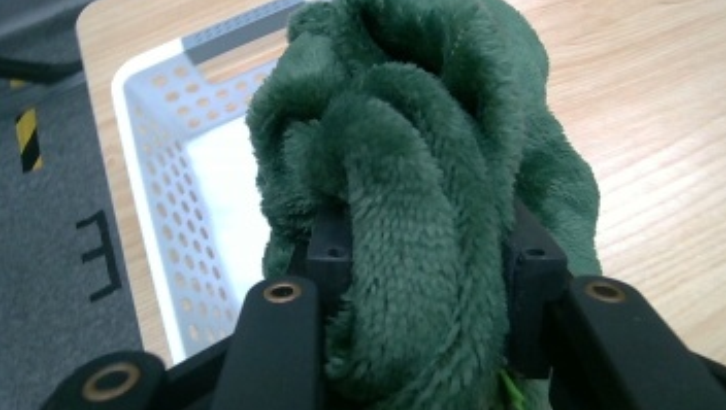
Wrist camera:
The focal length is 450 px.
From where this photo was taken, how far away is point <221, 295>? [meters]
0.269 meters
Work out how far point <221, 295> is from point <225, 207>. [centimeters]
6.6 centimeters
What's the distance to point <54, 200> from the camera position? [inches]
41.3 inches
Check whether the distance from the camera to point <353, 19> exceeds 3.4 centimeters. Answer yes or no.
yes
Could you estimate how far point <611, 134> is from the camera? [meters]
0.295 meters
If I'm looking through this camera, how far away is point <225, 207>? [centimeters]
30.7 centimeters
